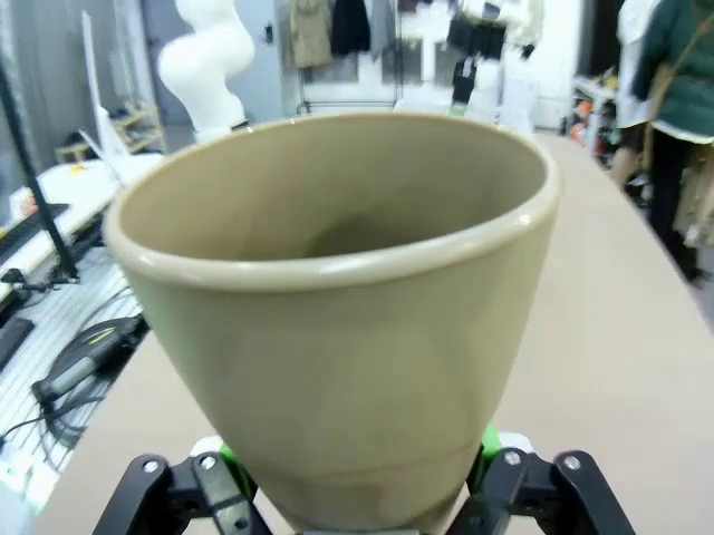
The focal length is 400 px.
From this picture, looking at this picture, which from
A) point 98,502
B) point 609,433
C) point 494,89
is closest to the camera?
point 98,502

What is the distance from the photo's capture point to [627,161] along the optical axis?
180.2cm

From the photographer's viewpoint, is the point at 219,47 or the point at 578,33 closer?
the point at 219,47

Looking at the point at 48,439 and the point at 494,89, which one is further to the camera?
the point at 494,89

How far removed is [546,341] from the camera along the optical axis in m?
0.338

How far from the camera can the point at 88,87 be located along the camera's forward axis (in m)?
2.349

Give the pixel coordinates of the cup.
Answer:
[336,336]

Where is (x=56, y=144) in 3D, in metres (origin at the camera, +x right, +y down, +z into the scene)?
(-2.141, -0.974, 2.176)

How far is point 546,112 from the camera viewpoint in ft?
10.859

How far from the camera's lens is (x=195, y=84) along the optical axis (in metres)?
0.642

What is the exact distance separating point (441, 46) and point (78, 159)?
3.111 meters

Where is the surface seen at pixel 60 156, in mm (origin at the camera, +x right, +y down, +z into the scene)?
(-2069, -870, 2173)

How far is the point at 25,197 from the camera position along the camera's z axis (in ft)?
3.055

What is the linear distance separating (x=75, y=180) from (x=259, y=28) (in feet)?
9.198

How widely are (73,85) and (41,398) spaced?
2.915 meters

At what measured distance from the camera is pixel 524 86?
120.23 inches

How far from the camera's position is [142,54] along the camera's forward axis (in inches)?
145.38

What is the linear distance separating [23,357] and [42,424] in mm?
186
